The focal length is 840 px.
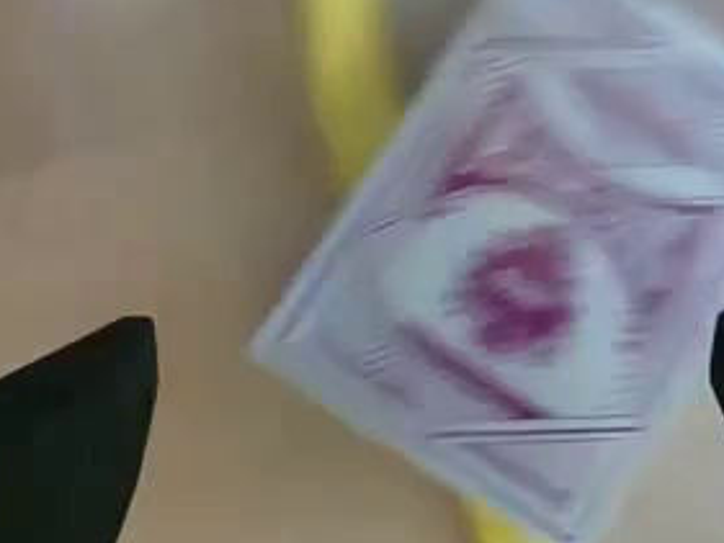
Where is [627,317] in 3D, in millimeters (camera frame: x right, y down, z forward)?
(44, 8, 139)

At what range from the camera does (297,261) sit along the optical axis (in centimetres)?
16.2

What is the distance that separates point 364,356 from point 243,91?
0.060 meters

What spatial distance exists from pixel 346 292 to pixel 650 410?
0.054 meters

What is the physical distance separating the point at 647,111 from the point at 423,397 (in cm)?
6.1

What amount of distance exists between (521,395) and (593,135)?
4.5 cm

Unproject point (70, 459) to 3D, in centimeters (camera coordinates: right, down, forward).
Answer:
(-2.9, 1.8, 8.3)

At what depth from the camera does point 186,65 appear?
0.161 meters

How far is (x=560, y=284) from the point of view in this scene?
138 mm

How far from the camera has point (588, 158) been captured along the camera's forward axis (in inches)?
5.49

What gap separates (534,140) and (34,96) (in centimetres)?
9.5

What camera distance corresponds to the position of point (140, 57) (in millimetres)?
160

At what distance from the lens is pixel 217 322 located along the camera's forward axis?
16.1 cm

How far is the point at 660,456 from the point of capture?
0.164 m

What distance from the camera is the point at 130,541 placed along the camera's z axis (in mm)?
161

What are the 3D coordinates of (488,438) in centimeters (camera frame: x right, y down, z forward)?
(2.0, 2.7, 13.7)

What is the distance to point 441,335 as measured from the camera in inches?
5.40

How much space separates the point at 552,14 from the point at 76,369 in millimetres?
99
